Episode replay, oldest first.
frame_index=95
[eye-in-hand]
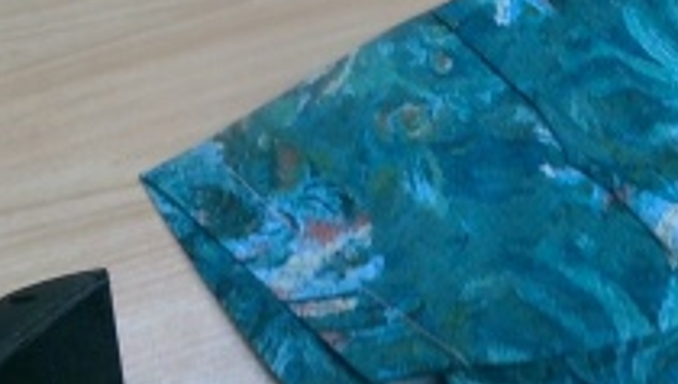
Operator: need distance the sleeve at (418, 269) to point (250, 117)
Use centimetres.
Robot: About 7.4 cm.
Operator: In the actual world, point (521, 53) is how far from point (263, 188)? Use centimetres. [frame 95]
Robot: About 10.3 cm.
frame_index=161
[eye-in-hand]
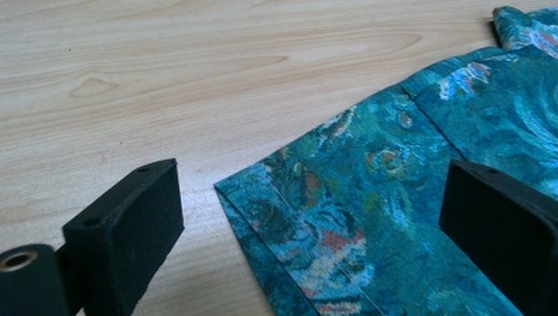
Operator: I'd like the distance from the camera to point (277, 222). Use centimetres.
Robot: About 13.1 cm.
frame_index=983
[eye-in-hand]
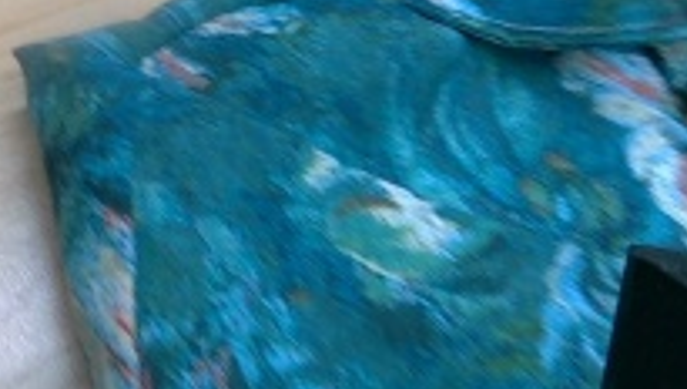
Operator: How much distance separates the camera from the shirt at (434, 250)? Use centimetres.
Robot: About 13.3 cm.
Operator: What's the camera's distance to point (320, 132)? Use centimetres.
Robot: About 13.6 cm.
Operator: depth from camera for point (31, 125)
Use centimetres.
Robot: About 12.7 cm.
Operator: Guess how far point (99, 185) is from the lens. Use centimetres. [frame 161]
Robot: About 12.9 cm.
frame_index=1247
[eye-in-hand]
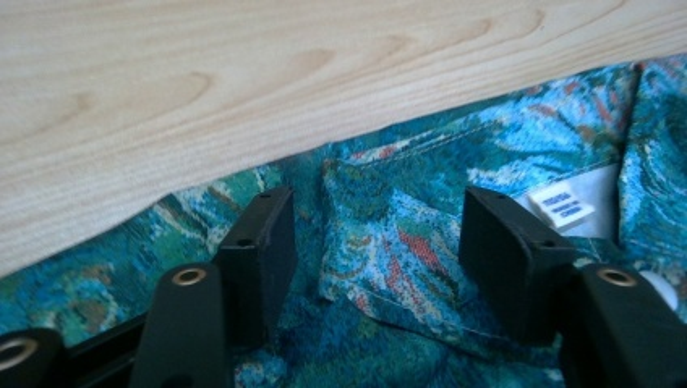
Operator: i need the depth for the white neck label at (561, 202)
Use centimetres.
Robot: About 11.8 cm.
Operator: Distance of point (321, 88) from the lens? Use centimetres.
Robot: About 14.1 cm.
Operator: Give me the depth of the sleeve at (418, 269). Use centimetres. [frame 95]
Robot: About 19.5 cm.
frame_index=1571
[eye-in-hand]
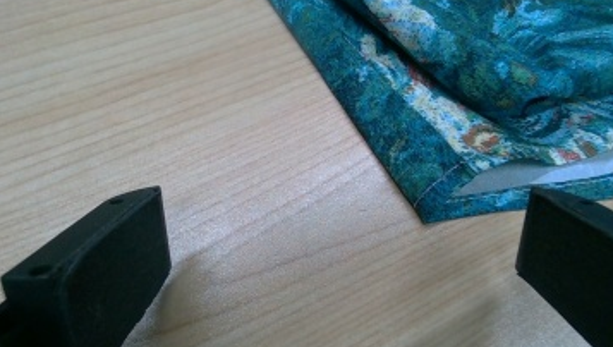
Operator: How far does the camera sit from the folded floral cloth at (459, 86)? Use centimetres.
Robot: About 12.7 cm.
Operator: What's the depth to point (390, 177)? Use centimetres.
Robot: About 11.9 cm.
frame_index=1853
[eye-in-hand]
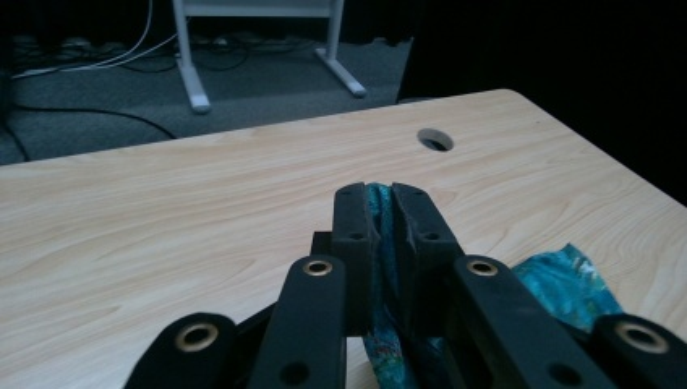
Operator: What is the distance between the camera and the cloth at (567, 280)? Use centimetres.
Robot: About 30.6 cm.
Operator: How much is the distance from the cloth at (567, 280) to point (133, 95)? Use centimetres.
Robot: About 164.1 cm.
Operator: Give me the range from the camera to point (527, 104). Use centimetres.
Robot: About 58.3 cm.
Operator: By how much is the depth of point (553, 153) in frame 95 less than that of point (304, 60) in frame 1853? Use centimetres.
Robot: 170.9 cm.
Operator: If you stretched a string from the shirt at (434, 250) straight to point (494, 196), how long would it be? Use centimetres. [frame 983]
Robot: About 3.1 cm.
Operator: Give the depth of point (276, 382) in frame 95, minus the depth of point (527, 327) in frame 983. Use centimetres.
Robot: 4.2 cm.
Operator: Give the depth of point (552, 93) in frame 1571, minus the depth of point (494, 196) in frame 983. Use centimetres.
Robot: -4.6 cm.
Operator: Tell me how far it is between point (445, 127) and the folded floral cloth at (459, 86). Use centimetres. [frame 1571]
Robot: About 1.9 cm.
